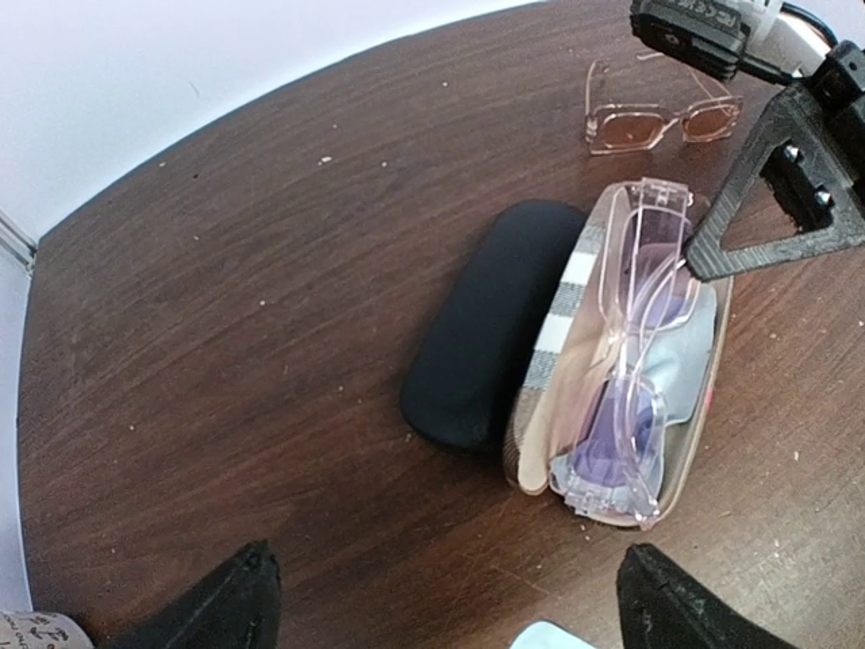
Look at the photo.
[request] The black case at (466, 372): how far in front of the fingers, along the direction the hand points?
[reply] 12.6 cm
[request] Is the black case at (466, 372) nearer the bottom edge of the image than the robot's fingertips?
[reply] No
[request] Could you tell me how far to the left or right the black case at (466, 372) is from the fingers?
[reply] Right 0.8 cm
